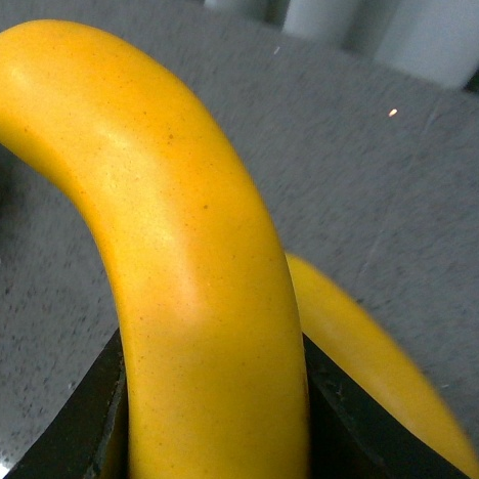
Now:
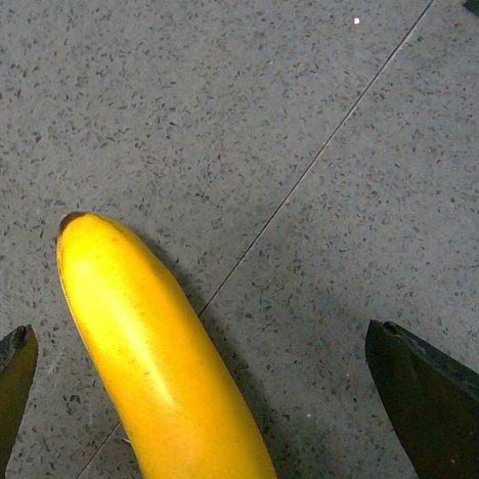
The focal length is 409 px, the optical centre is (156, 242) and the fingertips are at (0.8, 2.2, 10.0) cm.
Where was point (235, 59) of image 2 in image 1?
[319, 151]
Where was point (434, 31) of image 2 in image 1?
[448, 109]
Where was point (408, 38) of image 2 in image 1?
[432, 116]
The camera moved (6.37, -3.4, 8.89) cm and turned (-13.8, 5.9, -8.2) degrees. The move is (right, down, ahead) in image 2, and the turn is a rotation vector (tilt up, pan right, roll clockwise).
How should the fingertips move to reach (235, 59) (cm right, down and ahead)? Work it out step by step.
Match in image 1: (319, 151)
Lens distortion: small
Without the rotation = (319, 151) rotated by (13.8, -5.9, 8.2) degrees = (301, 69)
Disparity in x = 301 - 235 = 66 px
Pixels from centre = 301 - 156 = 145 px
Depth = (focal length · move right - pixels from centre · move ahead) / disparity = (409 · 6.37 - 145 · 8.89) / 66 = (2605.33 - 1289.05) / 66 = 1316.28 / 66 = 19.9 cm
Right of the camera = (x - centre x) · depth / focal length = (235 - 156) · 19.9 / 409 = 3.8 cm
Down from the camera = (y - centre y) · depth / focal length = (59 - 242) · 19.9 / 409 = -8.9 cm
From the fingertips = (right, down, depth) - fingertips = (3.8, -8.9, 19.9) - (0.8, 2.2, 10.0) = (3.0, -11.1, 9.9) cm
Between the fingers? no
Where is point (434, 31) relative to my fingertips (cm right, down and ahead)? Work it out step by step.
Match in image 1: (448, 109)
Lens distortion: small
Without the rotation = (448, 109) rotated by (13.8, -5.9, 8.2) degrees = (436, 47)
Disparity in y = 47 - 31 = 16 px
Pixels from centre = 47 - 242 = -195 px
Depth = (focal length · move down - pixels from centre · move ahead) / disparity = (409 · (-3.4) - (-195) · 8.89) / 16 = (-1390.6 - (-1733.55)) / 16 = 342.95 / 16 = 21.4 cm
Right of the camera ≈ 14.7 cm
Down from the camera ≈ -11.2 cm
From the fingertips = (right, down, depth) - fingertips = (14.7, -11.2, 21.4) - (0.8, 2.2, 10.0) = (13.9, -13.4, 11.4) cm
Between the fingers? no
